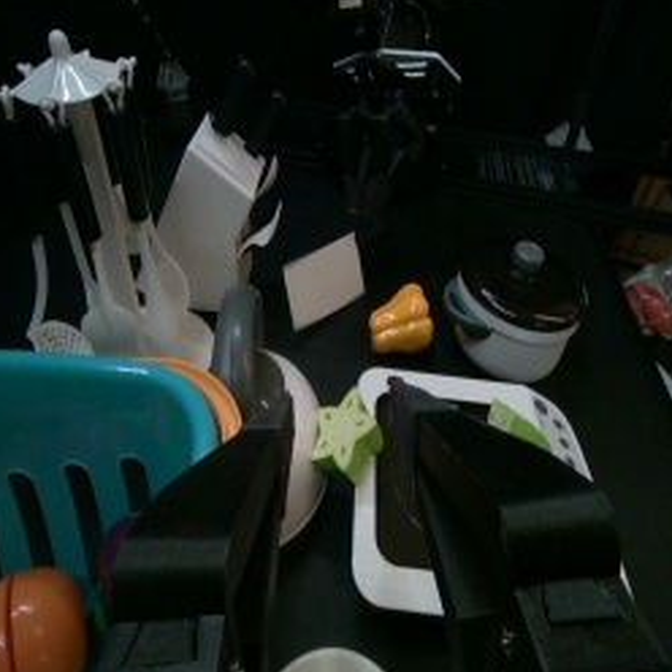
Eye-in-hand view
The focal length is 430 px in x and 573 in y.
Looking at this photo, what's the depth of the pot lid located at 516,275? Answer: Roughly 45.2 centimetres from the viewpoint.
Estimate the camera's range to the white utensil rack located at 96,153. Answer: It's 32.3 centimetres away.
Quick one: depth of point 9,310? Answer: The camera is 50.7 centimetres from point 9,310.
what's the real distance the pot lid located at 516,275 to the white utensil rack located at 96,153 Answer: roughly 40.2 centimetres
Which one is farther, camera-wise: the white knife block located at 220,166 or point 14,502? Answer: The more distant is the white knife block located at 220,166.
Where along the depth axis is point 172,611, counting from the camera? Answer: Somewhere near 6.8 centimetres.
